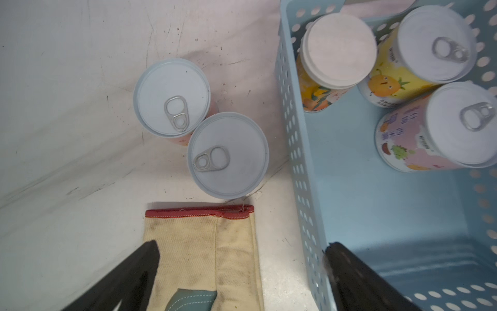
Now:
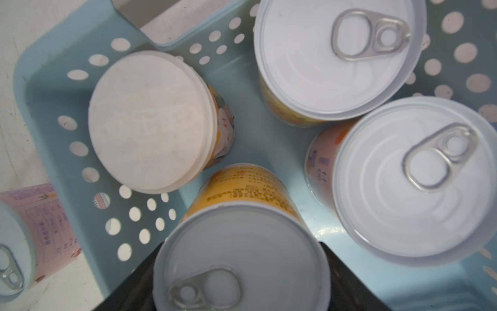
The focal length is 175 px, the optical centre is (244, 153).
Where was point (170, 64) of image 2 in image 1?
[365, 23]
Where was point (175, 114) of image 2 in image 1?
[360, 46]
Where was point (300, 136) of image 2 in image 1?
[375, 112]
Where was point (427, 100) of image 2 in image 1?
[474, 86]
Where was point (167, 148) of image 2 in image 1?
[350, 61]
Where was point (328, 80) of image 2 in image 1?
[428, 64]
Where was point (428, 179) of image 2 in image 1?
[472, 125]
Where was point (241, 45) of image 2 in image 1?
hidden
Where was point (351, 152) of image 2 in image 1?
[437, 99]
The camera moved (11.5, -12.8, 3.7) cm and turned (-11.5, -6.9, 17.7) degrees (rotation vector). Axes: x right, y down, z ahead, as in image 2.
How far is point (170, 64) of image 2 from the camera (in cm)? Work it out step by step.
Same point in image 1: (365, 23)
Lens distortion: small, but non-square pixels can throw off triangulation
Depth by eye ≈ 8.0 cm
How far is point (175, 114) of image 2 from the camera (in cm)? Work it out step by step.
Same point in image 1: (360, 46)
Lens distortion: small, but non-square pixels can throw off triangulation
Depth by eye ≈ 8.2 cm
